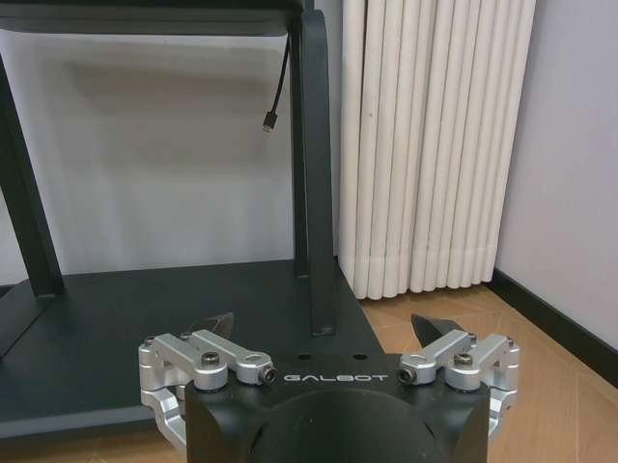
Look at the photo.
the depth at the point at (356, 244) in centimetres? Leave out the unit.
81.6

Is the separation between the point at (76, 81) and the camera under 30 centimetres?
no

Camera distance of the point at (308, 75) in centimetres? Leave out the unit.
54.9

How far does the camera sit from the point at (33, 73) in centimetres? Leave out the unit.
71.5

